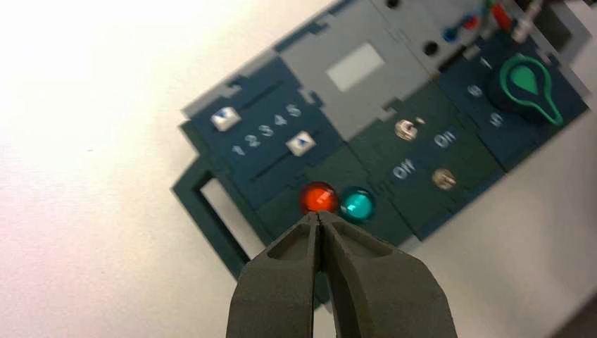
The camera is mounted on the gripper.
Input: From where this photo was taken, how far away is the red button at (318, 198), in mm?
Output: 256 mm or so.
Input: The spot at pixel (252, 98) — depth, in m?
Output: 0.272 m.
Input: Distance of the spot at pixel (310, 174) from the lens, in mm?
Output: It's about 267 mm away.
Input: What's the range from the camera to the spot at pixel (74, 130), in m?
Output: 0.316 m or so.
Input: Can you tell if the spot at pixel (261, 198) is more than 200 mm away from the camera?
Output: yes
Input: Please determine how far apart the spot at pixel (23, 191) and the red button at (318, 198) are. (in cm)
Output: Best guess: 30.4 cm.
